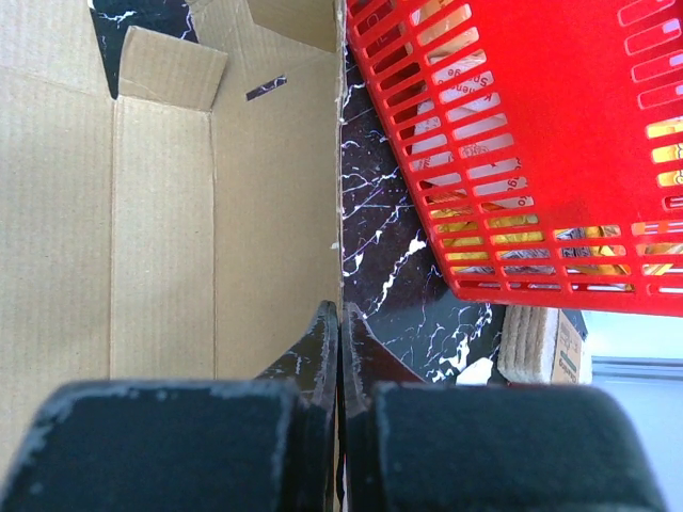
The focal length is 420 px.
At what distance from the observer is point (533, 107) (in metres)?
0.273

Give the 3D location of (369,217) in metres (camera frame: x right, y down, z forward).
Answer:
(0.020, -0.036, 0.346)

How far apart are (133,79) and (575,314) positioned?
0.704 meters

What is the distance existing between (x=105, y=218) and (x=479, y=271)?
29.3 centimetres

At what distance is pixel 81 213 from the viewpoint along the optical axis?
202 millimetres

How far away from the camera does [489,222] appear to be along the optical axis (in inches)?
13.57

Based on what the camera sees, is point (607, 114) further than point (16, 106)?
Yes

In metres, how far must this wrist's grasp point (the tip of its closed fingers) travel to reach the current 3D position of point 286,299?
0.070

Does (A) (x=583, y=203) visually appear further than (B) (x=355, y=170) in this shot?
No

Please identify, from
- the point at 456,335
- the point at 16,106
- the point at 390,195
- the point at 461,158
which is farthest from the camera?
the point at 456,335

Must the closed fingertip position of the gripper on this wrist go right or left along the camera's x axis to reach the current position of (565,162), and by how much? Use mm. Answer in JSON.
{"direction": "right", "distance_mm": 148}

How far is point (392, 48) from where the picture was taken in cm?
31.7

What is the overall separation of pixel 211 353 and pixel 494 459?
0.230m

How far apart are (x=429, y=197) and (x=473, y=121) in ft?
0.310

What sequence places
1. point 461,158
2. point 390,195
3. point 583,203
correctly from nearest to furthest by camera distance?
1. point 583,203
2. point 461,158
3. point 390,195

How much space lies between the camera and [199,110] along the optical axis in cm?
24.2

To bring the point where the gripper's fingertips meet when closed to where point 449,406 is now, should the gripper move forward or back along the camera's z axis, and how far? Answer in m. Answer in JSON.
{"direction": "back", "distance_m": 0.116}

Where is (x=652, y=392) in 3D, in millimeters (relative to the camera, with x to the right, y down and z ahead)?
(478, 205, 644)

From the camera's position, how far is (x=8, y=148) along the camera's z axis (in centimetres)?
18.3

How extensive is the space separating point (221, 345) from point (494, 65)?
0.249 m

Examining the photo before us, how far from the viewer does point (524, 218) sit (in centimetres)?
32.0

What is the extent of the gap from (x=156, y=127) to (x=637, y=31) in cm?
26.4

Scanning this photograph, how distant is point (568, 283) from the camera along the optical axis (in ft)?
1.041

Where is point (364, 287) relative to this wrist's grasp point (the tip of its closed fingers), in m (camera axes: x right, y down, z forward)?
(0.016, 0.002, 0.181)

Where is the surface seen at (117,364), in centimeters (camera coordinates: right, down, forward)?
(-11.5, 5.2, 20.9)

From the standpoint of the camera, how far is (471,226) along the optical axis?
1.210 feet

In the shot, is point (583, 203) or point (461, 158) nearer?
point (583, 203)
